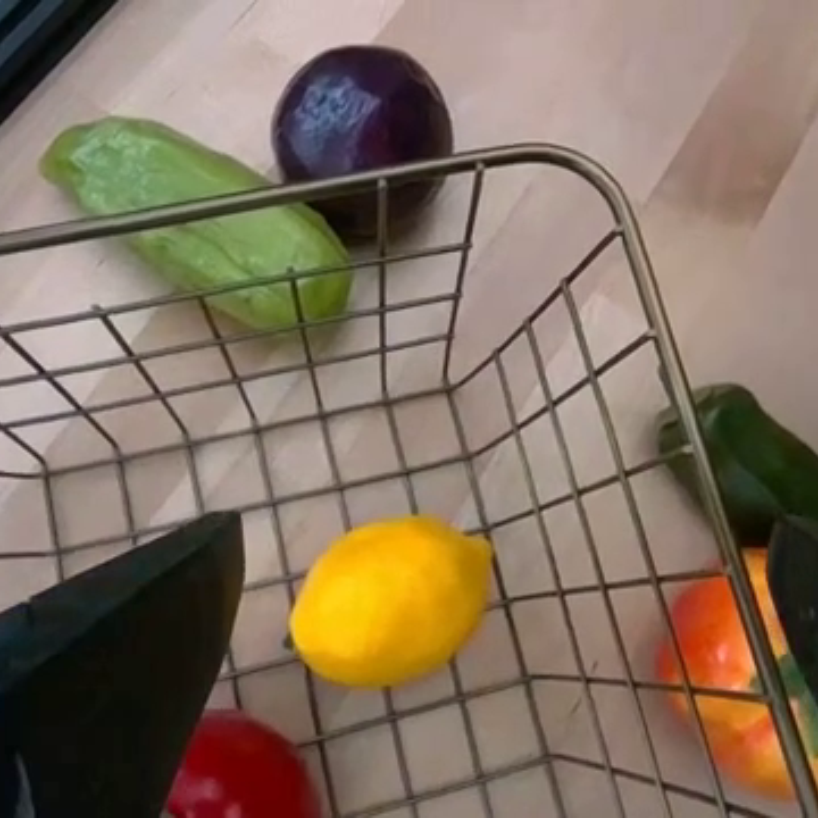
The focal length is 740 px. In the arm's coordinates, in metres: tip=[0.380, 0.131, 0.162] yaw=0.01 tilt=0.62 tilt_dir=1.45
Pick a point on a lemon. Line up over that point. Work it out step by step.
Lemon: pixel (391, 596)
Where the gripper would land: (442, 583)
Error right in the picture: about -0.016 m
Error up in the picture: about -0.005 m
Picture right, in the arm's axes = (cos(yaw), sin(yaw)) = (cos(0.01), sin(0.01)) = (1.000, 0.010)
Picture up, in the arm's axes = (-sin(yaw), cos(yaw)) = (-0.010, 1.000)
Move = error right * picture right + error up * picture up = -0.016 * (1.000, 0.010) + (-0.005) * (-0.010, 1.000) = (-0.016, -0.005) m
Target = tip + move = (0.380, 0.131) + (-0.016, -0.005) = (0.364, 0.126) m
Length of the move = sqrt((-0.016)^2 + (-0.005)^2) = 0.017 m
Lined up before moving (within 0.02 m)? 0.017 < 0.02, so yes
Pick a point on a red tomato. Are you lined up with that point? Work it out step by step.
Red tomato: pixel (241, 771)
Where the gripper would land: (442, 583)
Error right in the picture: about -0.060 m
Error up in the picture: about -0.054 m
Picture right, in the arm's axes = (cos(yaw), sin(yaw)) = (cos(0.01), sin(0.01)) = (1.000, 0.010)
Picture up, in the arm's axes = (-sin(yaw), cos(yaw)) = (-0.010, 1.000)
Move = error right * picture right + error up * picture up = -0.060 * (1.000, 0.010) + (-0.054) * (-0.010, 1.000) = (-0.059, -0.055) m
Target = tip + move = (0.380, 0.131) + (-0.059, -0.055) = (0.321, 0.076) m
Length of the move = sqrt((-0.059)^2 + (-0.055)^2) = 0.081 m
Lined up (within 0.02 m)? 0.081 >= 0.02, so no
